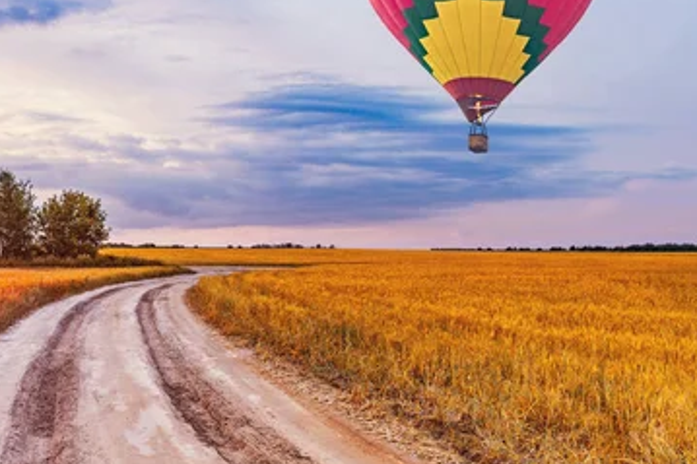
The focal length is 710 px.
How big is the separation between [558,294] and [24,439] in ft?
77.5

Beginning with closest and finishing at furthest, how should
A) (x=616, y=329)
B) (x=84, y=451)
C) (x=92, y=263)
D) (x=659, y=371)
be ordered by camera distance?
1. (x=84, y=451)
2. (x=659, y=371)
3. (x=616, y=329)
4. (x=92, y=263)

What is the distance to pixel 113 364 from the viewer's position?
42.3ft

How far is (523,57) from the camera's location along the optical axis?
24629 millimetres

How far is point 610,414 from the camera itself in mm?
8769

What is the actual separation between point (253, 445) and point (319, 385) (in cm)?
332

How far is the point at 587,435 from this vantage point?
8.23 metres

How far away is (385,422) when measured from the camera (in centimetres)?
916

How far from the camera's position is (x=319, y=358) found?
506 inches

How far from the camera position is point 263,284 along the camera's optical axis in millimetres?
30759

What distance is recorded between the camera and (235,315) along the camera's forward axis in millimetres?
19532

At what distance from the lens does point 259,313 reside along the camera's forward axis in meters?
19.2

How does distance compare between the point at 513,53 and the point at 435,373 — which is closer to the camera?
the point at 435,373

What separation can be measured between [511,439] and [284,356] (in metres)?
6.49

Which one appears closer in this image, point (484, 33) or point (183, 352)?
point (183, 352)

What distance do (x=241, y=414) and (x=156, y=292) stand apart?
72.1 ft

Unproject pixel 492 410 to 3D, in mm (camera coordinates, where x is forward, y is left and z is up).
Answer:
(8754, -1662, -2083)

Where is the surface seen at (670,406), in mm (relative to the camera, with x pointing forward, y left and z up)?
(8596, -3604, -1948)

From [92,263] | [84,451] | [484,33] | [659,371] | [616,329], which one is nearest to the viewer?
[84,451]

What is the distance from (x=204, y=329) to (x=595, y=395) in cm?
1110

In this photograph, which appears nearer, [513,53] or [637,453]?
[637,453]

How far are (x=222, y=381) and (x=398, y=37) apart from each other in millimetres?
17524

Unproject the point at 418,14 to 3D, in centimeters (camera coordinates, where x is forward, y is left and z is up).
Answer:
(2364, -232, 728)
